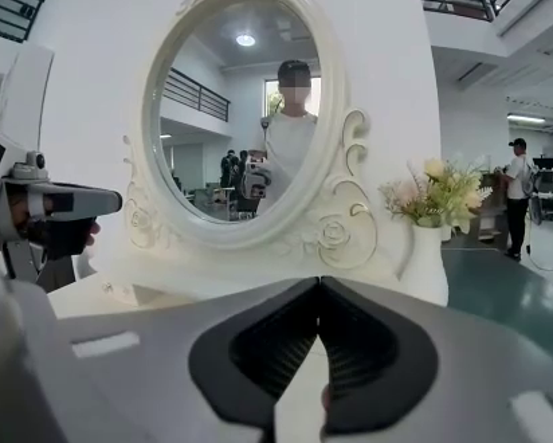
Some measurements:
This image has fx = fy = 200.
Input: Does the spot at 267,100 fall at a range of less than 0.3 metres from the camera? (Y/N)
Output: N
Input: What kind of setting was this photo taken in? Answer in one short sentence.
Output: It was taken indoors, in a large, bright space with white walls.
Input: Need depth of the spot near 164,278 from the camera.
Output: Looks like 0.429 metres.
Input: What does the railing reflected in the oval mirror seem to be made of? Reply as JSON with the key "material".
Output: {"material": "metal"}
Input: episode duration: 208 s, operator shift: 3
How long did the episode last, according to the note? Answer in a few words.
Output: 208 s
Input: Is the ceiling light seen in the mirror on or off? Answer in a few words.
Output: It is on.
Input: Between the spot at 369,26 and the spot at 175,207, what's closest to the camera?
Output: The spot at 369,26.
